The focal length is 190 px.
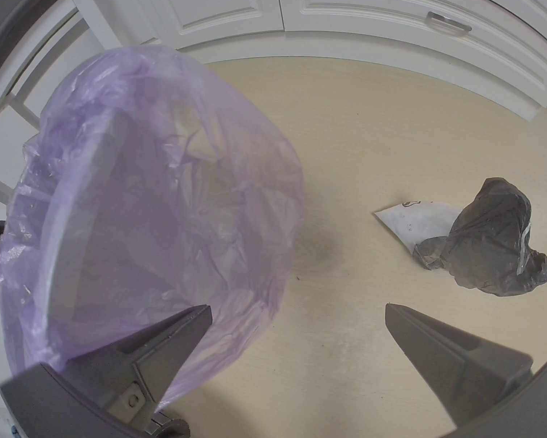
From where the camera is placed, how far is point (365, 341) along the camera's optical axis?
0.652 feet

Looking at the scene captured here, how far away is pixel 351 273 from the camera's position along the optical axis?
0.765 ft

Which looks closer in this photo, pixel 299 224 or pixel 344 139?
pixel 299 224

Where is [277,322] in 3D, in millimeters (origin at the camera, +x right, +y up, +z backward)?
(4, -140, -235)

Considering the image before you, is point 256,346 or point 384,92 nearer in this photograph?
point 256,346

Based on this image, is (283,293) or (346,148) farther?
(346,148)

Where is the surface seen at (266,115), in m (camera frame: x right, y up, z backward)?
(-0.017, 0.219, -0.367)

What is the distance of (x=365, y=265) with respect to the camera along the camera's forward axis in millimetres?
232

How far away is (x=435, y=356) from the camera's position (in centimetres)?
4.3

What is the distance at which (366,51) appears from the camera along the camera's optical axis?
1.136 ft

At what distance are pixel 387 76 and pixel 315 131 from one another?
0.923 feet

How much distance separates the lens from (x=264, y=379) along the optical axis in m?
0.21

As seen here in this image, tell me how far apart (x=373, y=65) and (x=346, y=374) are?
665mm

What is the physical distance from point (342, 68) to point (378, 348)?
594mm

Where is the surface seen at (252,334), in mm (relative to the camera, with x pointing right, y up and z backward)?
(-32, -160, -237)

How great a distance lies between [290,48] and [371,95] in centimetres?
28.8

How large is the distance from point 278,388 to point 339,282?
0.17m

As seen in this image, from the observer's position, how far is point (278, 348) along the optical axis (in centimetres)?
22.2

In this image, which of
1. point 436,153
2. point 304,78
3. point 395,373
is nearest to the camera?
point 395,373

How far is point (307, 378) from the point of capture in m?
0.20

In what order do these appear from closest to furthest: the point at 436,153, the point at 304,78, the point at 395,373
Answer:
the point at 395,373 < the point at 436,153 < the point at 304,78

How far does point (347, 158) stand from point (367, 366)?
314mm

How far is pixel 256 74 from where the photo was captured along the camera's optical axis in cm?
43.9
